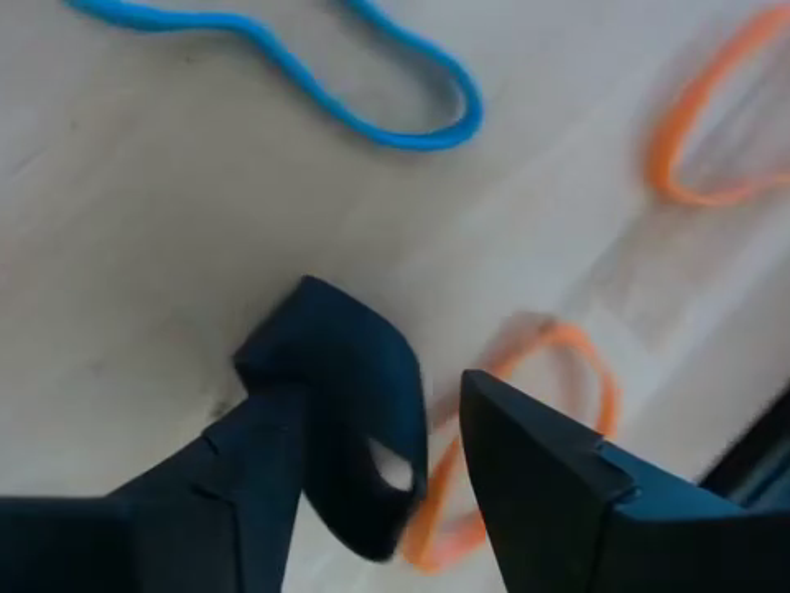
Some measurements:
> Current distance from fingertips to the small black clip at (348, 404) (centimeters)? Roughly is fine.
1
